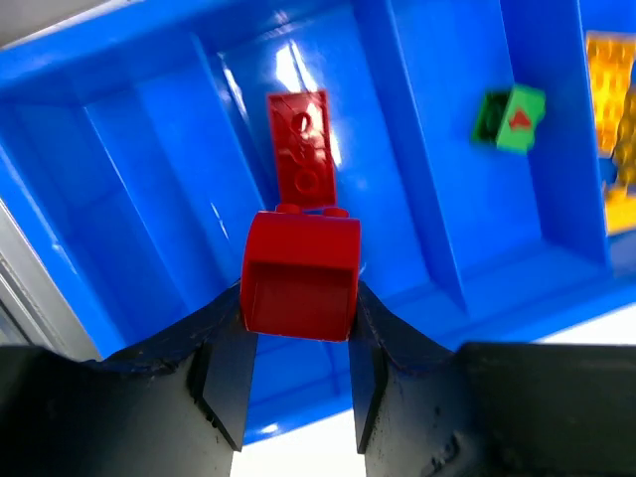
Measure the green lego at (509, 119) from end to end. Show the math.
Real size: about 3.4 cm
Edge pixels: (499, 148), (521, 85)
Apparent size = sqrt((521 - 499)^2 + (148 - 85)^2) = 67 px
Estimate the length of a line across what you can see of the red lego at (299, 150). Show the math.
Real size: about 3.0 cm
Edge pixels: (274, 153), (330, 147)
Apparent size = sqrt((330 - 274)^2 + (153 - 147)^2) = 56 px
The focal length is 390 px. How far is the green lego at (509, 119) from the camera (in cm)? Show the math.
Distance from the camera = focal length * real size / apparent size = 390 * 3.4 / 67 = 19.8 cm
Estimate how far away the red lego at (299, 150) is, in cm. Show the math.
Distance from the camera = focal length * real size / apparent size = 390 * 3.0 / 56 = 20.9 cm
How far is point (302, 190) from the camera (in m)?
0.214
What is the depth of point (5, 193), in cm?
15.0
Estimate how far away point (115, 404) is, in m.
0.048
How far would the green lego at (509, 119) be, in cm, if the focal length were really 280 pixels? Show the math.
Distance from the camera = focal length * real size / apparent size = 280 * 3.4 / 67 = 14.2 cm
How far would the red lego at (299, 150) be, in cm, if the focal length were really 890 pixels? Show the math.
Distance from the camera = focal length * real size / apparent size = 890 * 3.0 / 56 = 47.7 cm
